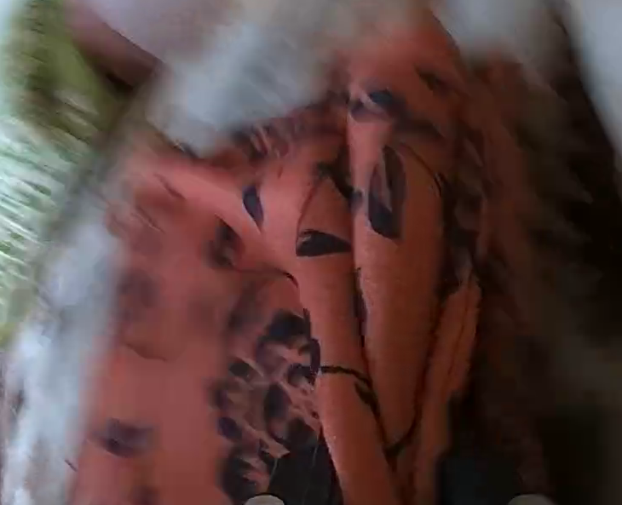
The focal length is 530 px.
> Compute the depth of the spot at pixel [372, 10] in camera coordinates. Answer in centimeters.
About 28.6 cm
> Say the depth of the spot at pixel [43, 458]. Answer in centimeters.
About 50.1 cm
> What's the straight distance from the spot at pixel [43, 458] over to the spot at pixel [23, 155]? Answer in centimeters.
About 36.2 cm
